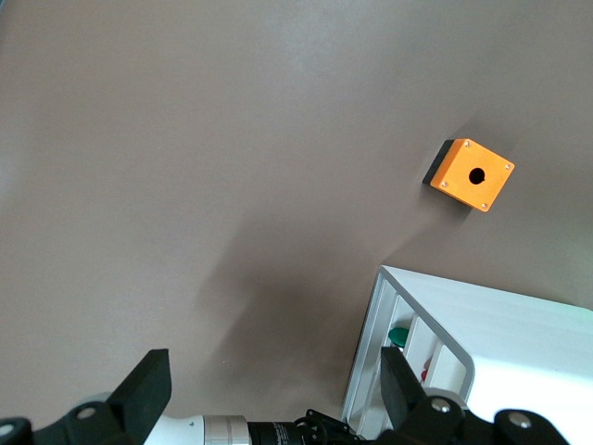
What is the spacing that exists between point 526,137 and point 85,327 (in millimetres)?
736

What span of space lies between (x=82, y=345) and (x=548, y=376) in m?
0.625

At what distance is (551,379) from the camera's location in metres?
0.287

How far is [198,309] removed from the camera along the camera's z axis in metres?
0.565

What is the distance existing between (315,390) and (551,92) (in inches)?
22.99

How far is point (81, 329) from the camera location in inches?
22.36

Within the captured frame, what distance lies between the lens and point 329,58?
490 mm

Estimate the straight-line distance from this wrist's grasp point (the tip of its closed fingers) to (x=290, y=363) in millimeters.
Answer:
460

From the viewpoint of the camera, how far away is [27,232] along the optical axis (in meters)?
0.532

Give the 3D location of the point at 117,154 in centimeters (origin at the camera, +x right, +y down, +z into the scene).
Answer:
(-26.0, -10.0, 51.1)

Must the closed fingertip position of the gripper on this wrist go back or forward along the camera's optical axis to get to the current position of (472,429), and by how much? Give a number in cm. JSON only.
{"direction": "back", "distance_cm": 6.5}

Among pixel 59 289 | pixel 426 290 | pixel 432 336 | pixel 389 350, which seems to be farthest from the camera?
pixel 59 289

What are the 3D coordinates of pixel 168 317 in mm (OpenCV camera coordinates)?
(-207, 148, 567)

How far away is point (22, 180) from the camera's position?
1.690ft

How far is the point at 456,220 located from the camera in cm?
54.4

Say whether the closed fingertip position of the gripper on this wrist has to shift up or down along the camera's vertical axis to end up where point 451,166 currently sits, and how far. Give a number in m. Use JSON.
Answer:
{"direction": "up", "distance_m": 0.135}

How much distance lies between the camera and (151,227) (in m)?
0.535

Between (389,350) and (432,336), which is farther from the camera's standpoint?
(432,336)

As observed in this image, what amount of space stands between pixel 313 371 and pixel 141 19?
1.906 feet

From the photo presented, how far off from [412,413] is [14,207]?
622 mm

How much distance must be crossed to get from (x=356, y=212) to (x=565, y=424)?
33.2 cm

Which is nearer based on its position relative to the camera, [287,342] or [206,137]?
[206,137]

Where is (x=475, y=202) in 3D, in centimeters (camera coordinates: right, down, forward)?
(23.7, -2.9, 47.7)

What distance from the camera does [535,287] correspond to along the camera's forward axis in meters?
0.573

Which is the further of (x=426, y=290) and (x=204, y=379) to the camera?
(x=204, y=379)

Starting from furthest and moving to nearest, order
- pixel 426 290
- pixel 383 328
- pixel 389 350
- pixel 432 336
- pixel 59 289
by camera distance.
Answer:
pixel 59 289 → pixel 383 328 → pixel 426 290 → pixel 432 336 → pixel 389 350

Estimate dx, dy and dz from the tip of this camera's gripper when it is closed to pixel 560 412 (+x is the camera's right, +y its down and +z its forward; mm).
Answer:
(225, 94, 128)
